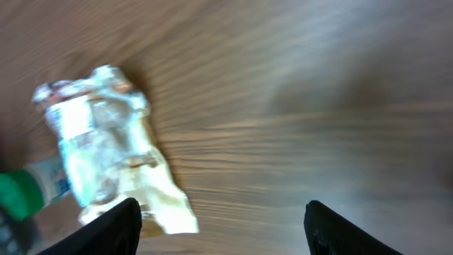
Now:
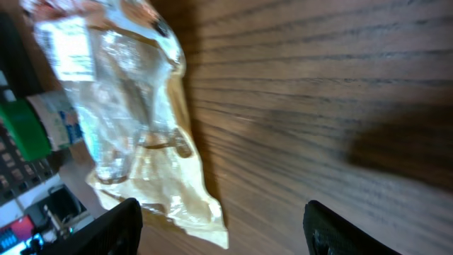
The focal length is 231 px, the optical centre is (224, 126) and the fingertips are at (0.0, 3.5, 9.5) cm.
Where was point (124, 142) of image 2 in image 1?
[112, 170]
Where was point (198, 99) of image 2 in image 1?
[160, 128]
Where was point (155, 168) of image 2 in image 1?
[138, 180]
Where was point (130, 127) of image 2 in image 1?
[117, 157]
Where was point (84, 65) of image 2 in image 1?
[84, 123]
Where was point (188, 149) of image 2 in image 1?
[158, 161]
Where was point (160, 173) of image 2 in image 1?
[141, 183]
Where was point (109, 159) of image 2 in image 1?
[101, 187]
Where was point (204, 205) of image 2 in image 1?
[175, 197]
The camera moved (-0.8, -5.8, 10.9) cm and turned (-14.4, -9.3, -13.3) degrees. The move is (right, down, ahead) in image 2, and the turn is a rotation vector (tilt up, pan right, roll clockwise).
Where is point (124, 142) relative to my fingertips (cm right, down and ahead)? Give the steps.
Match in image 1: (112, 170)
Lens distortion: small
Without the rotation = (112, 170) rotated by (14.4, 9.3, 13.3) degrees = (155, 90)
Disparity in y = 90 - 142 = -52 px
Pixels from centre = 90 - 126 = -36 px
Depth = (focal length * move down - pixels from centre * move ahead) / disparity = (231 * (-5.8) - (-36) * 10.9) / (-52) = (-1339.8 - (-392.4)) / (-52) = -947.4 / (-52) = 18.2 cm
Right of the camera = (x - centre x) * depth / focal length = (124 - 224) * 18.2 / 231 = -7.9 cm
Down from the camera = (y - centre y) * depth / focal length = (142 - 126) * 18.2 / 231 = 1.3 cm
From the fingertips = (right, down, depth) - fingertips = (-7.9, 1.3, 18.2) - (0.0, 3.5, 9.5) = (-7.9, -2.2, 8.7) cm
If I closed now, would that point be between the fingertips? no
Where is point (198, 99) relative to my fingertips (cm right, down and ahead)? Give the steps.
Match in image 1: (160, 128)
Lens distortion: small
Without the rotation = (160, 128) rotated by (14.4, 9.3, 13.3) degrees = (205, 59)
Disparity in y = 59 - 99 = -40 px
Pixels from centre = 59 - 126 = -67 px
Depth = (focal length * move down - pixels from centre * move ahead) / disparity = (231 * (-5.8) - (-67) * 10.9) / (-40) = (-1339.8 - (-730.3)) / (-40) = -609.5 / (-40) = 15.2 cm
Right of the camera = (x - centre x) * depth / focal length = (198 - 224) * 15.2 / 231 = -1.7 cm
Down from the camera = (y - centre y) * depth / focal length = (99 - 126) * 15.2 / 231 = -1.8 cm
From the fingertips = (right, down, depth) - fingertips = (-1.7, -1.8, 15.2) - (0.0, 3.5, 9.5) = (-1.7, -5.3, 5.7) cm
If I closed now, would that point be between the fingertips? no
